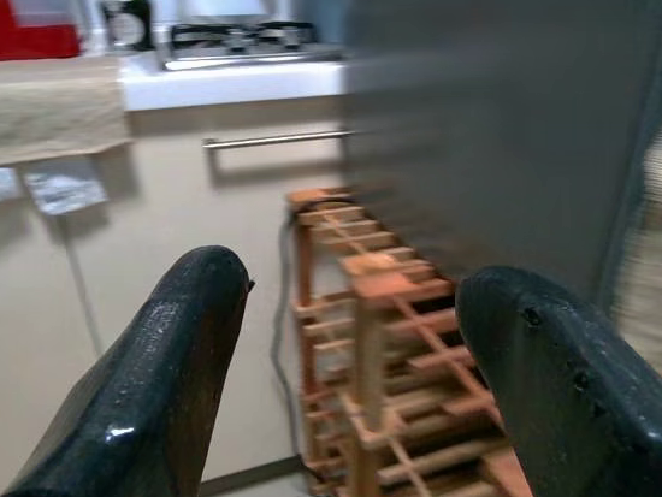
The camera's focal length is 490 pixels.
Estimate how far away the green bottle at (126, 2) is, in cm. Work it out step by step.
Actual size ≈ 8.9 cm
Edge pixels: (101, 4), (149, 2)
Size in the image = √((149 − 101)² + (4 − 2)²) = 48 px
Distance = focal length × actual size / size in the image = 490 × 8.9 / 48 = 90.9 cm
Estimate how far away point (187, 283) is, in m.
0.079
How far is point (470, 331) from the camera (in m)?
0.098
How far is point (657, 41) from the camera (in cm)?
23.4
